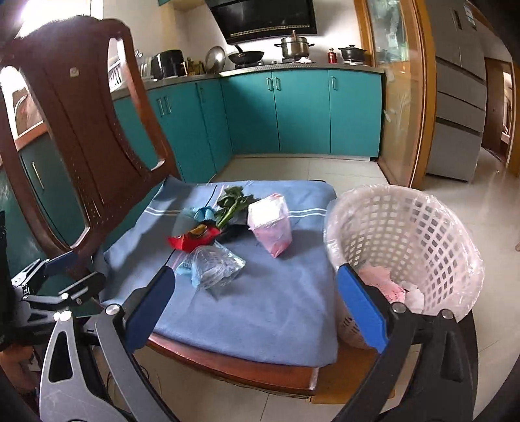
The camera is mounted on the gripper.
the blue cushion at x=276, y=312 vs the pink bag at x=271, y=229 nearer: the blue cushion
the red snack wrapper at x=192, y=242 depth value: 12.4 inches
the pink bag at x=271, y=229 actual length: 3.3 inches
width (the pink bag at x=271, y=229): 2.2 inches
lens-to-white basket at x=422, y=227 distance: 11.7 inches
